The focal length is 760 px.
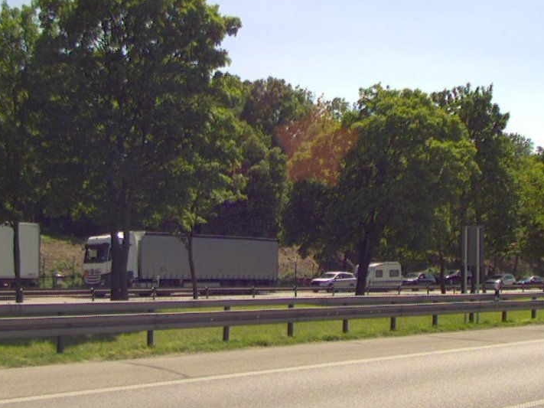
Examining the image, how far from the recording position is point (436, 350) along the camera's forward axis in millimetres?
14844

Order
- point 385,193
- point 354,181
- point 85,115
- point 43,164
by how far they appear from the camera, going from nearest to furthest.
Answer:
1. point 85,115
2. point 43,164
3. point 385,193
4. point 354,181

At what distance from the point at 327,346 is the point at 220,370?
428 centimetres

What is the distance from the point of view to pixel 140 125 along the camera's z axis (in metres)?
24.3

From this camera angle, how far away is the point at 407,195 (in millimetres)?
36967

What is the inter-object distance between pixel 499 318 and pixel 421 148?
56.0 ft

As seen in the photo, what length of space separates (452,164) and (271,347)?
21882 mm

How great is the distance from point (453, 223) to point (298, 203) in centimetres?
1053

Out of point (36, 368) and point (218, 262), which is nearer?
point (36, 368)

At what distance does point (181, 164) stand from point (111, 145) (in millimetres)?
2566

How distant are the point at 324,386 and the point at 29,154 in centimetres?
1960

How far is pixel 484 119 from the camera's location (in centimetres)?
4558

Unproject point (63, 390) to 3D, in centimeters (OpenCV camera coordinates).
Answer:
(-258, 221, 906)

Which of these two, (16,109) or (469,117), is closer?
(16,109)

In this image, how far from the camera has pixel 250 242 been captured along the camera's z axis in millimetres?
54754

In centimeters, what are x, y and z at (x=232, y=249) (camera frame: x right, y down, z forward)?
(-281, 304, 5320)

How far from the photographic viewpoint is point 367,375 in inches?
434

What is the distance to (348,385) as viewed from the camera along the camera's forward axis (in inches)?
394

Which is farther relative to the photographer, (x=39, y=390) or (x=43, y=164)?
(x=43, y=164)

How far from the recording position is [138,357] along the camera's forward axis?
41.7 ft

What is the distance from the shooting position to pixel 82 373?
1064 cm

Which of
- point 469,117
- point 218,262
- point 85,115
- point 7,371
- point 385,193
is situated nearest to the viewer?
point 7,371

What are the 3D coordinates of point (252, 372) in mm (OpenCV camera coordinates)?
(-301, 2391, 11074)
